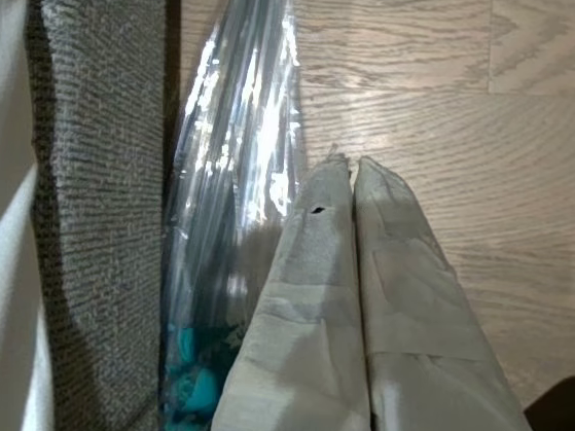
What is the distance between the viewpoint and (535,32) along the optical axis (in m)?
0.555

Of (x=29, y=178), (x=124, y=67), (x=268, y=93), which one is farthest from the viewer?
(x=268, y=93)

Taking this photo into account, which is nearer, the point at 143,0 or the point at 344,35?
the point at 143,0

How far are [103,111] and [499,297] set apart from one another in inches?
15.27

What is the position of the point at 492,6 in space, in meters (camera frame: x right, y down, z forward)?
(0.171, -0.175, 0.555)

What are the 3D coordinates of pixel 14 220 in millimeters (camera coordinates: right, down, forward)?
(-93, 2, 224)

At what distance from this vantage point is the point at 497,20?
1.822 ft

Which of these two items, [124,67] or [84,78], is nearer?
[84,78]

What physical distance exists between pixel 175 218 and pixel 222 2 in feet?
0.611

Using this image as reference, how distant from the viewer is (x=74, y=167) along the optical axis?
27.7 cm

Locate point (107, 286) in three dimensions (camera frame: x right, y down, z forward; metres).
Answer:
(-0.089, 0.035, 0.326)

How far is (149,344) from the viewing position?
423 millimetres

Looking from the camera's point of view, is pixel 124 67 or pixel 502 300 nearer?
pixel 124 67

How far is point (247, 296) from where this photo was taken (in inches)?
19.30

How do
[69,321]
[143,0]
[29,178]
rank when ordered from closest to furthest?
1. [29,178]
2. [69,321]
3. [143,0]

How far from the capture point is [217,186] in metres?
0.508

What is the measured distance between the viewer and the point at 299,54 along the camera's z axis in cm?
56.2

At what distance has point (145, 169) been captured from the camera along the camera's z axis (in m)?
0.399

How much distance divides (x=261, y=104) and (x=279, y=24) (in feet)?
0.229

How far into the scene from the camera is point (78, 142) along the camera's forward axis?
0.278m

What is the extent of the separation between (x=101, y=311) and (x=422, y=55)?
1.193ft

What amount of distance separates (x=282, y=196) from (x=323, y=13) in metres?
0.166

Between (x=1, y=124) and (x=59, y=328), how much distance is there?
9.3 centimetres
